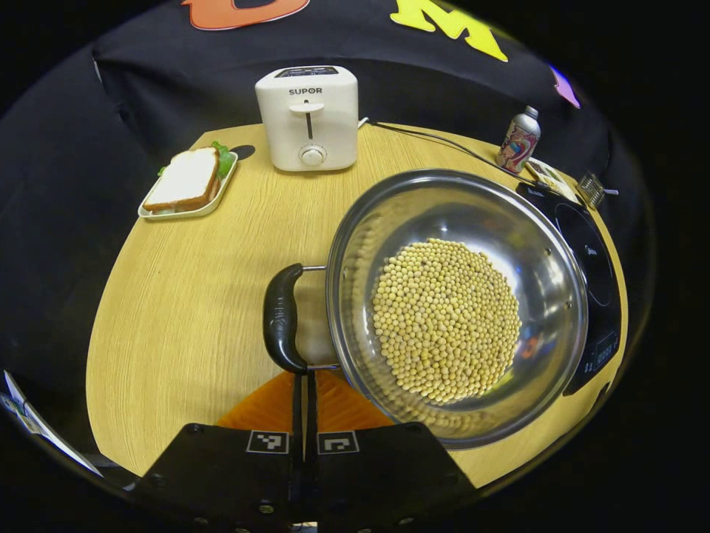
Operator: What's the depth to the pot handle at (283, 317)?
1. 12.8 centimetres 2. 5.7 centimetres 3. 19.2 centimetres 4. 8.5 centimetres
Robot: 1
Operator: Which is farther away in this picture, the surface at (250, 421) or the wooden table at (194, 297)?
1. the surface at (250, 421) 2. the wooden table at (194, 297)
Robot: 2
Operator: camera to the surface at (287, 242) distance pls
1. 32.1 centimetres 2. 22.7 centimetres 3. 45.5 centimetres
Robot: 2
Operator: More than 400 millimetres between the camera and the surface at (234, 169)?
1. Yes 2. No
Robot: 2
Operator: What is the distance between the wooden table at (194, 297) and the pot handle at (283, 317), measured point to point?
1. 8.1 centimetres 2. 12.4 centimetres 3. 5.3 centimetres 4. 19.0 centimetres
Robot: 2
